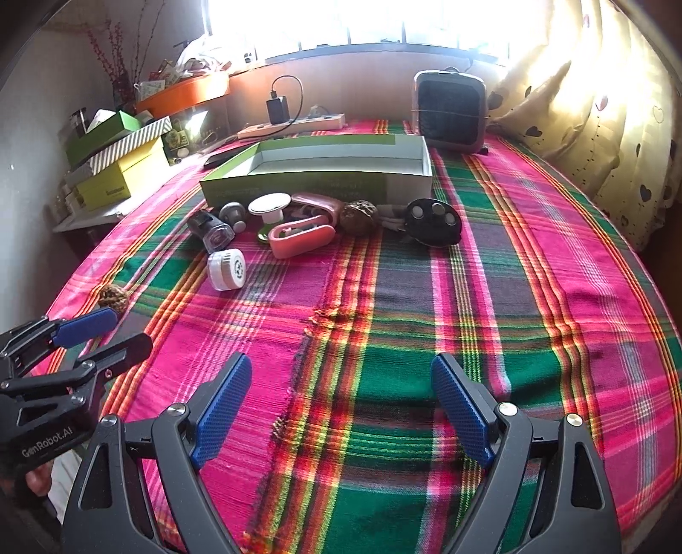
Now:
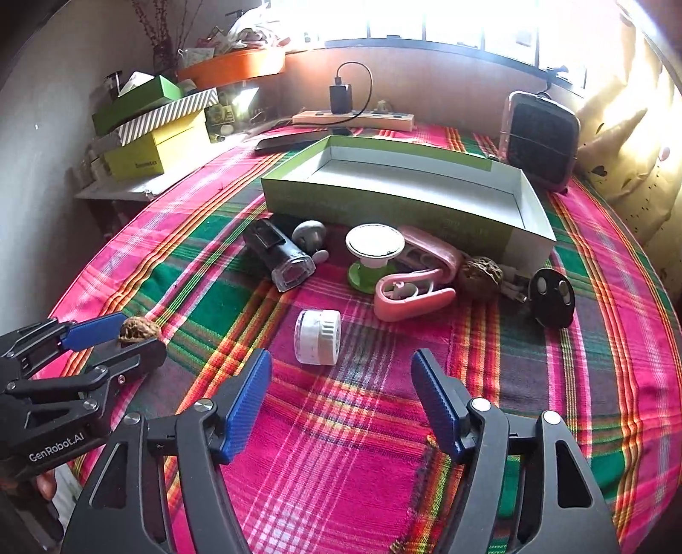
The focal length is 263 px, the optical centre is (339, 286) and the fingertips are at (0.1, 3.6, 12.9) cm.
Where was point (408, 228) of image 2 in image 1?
[302, 193]
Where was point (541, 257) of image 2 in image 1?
[422, 193]
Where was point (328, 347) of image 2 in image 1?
[228, 271]
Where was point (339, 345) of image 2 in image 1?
[244, 275]
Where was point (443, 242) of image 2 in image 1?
[329, 198]
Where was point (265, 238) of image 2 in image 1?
[199, 219]
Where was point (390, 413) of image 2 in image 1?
[277, 315]
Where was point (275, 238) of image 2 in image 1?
[206, 217]
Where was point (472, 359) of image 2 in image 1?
[349, 274]
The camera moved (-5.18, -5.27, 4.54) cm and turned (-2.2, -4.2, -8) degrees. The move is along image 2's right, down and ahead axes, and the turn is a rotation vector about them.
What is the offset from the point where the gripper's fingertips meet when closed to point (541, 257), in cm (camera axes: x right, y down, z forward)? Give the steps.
Match in image 1: (422, 193)
Lens distortion: too large to triangulate
Depth ≈ 14.9 cm
Right of the camera ≈ 14.8 cm
Down from the camera ≈ -2.1 cm
Offset = (right, down, depth) - fingertips = (14.8, -2.1, 14.9) - (0.1, 3.6, 12.9) = (14.7, -5.7, 2.0) cm
Is that point where the fingertips would close? no
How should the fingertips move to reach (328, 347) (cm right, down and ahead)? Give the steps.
Match in image 1: (228, 271)
Lens distortion: small
Without the rotation = (228, 271) rotated by (2.2, 4.2, 8) degrees = (253, 248)
Disparity in y = 248 - 347 = -99 px
Pixels from centre = 248 - 286 = -38 px
Depth = (focal length * move down - pixels from centre * move ahead) / disparity = (263 * (-5.27) - (-38) * 4.54) / (-99) = (-1386.01 - (-172.52)) / (-99) = -1213.49 / (-99) = 12.3 cm
Right of the camera = (x - centre x) * depth / focal length = (328 - 339) * 12.3 / 263 = -0.5 cm
Down from the camera = (y - centre y) * depth / focal length = (347 - 286) * 12.3 / 263 = 2.9 cm
Offset = (right, down, depth) - fingertips = (-0.5, 2.9, 12.3) - (0.1, 3.6, 12.9) = (-0.6, -0.7, -0.6) cm
Is that point where the fingertips would close? yes
